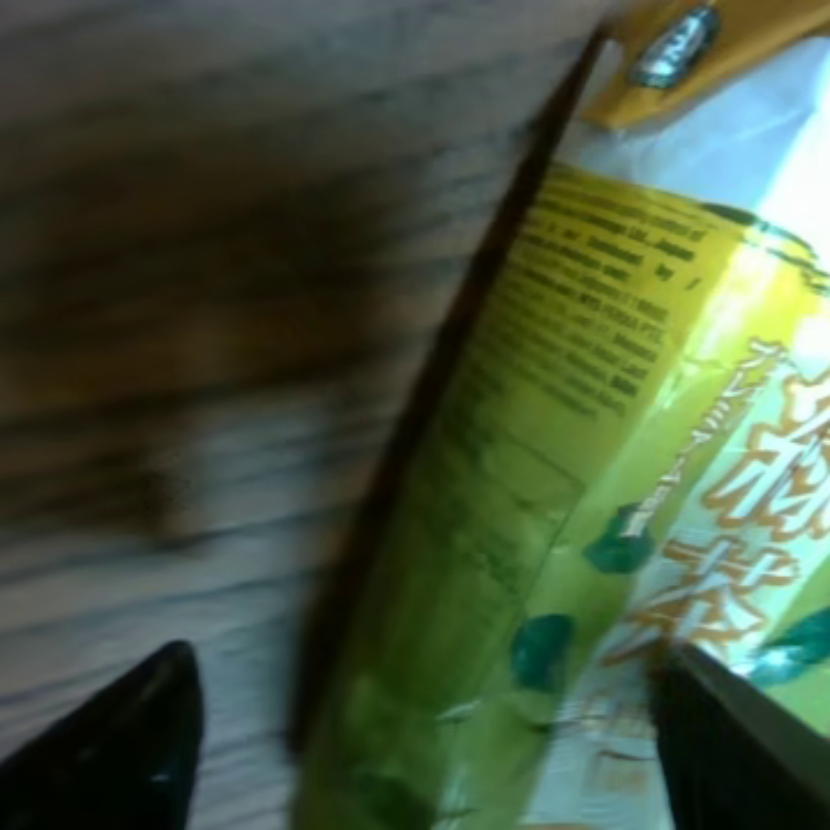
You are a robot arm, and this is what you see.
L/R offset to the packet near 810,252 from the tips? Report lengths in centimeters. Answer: It's 3.8 cm to the right.
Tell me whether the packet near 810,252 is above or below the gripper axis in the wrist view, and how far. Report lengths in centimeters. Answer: Target offset 5.5 cm up.
